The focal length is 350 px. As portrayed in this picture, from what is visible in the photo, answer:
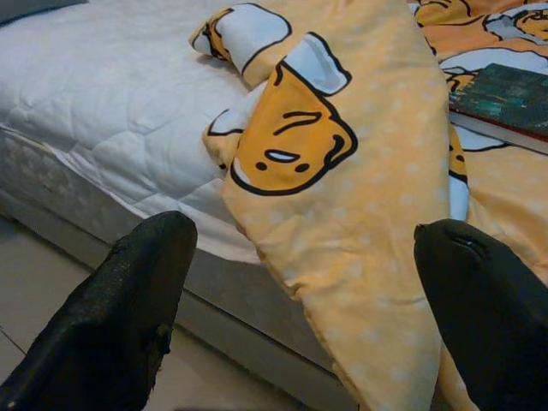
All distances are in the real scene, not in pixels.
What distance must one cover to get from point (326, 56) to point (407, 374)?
308mm

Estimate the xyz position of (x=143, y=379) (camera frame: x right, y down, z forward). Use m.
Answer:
(-0.027, 0.035, 0.070)

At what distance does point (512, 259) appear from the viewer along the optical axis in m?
0.072

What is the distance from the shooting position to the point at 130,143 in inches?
19.16

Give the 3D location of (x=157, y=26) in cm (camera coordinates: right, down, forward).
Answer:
(-26.5, -39.7, 76.3)

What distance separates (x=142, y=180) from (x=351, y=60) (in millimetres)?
312

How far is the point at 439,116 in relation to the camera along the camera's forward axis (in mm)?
293

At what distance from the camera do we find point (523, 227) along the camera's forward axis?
277mm

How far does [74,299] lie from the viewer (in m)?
0.062

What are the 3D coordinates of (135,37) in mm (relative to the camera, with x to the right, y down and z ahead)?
(-297, -354, 722)

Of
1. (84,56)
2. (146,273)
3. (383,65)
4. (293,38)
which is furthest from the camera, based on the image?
(84,56)

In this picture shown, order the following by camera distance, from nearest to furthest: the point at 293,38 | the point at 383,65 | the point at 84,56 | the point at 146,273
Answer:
the point at 146,273 < the point at 383,65 < the point at 293,38 < the point at 84,56

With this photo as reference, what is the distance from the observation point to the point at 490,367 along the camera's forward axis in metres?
0.069

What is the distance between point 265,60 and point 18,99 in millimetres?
471

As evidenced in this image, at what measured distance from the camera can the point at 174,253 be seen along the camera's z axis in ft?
0.284

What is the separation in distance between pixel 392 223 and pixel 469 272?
19.8 centimetres

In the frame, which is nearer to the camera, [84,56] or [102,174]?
[102,174]

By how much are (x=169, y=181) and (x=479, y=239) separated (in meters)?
0.422

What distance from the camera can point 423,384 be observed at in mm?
249

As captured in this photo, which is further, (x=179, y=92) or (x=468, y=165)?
(x=179, y=92)

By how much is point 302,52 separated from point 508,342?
357mm

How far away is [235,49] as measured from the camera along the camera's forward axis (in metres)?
0.477

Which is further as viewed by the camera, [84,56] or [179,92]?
[84,56]
